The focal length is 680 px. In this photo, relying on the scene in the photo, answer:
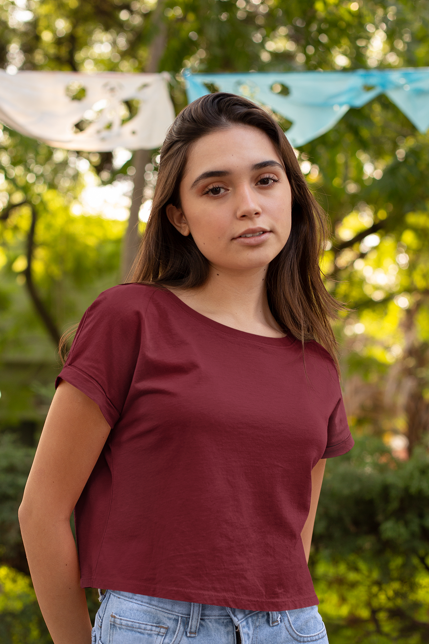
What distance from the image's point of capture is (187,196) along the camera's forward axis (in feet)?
4.78

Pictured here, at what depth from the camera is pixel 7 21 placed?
6.99 metres

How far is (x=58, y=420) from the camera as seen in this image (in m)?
1.25

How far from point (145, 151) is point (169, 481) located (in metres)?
3.78

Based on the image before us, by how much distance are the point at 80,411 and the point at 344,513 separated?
2474 millimetres

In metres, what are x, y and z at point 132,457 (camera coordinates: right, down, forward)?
(-0.15, 0.25, 1.24)

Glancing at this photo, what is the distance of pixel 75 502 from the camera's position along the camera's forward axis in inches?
51.3

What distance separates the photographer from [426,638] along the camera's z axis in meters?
3.47

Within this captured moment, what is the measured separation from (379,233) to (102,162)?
3.03 m

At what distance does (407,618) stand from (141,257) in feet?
9.08

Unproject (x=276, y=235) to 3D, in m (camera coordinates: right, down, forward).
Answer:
(0.13, -0.18, 1.45)

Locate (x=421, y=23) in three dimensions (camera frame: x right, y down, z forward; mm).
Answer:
(1525, -2201, 5143)

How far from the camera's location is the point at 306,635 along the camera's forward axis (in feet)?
4.22

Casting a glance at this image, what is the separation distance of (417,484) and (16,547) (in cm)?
201

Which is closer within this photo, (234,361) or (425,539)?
(234,361)

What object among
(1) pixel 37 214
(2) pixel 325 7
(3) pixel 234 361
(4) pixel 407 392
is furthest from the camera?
(4) pixel 407 392

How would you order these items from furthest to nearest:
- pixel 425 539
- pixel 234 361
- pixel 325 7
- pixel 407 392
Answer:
pixel 407 392 > pixel 325 7 > pixel 425 539 > pixel 234 361

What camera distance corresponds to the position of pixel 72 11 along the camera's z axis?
22.9ft

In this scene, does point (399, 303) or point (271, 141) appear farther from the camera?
point (399, 303)

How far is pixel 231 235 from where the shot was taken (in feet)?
4.62

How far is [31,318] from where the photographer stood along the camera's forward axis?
8.55m

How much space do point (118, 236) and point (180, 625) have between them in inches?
302

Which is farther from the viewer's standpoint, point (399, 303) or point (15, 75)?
point (399, 303)
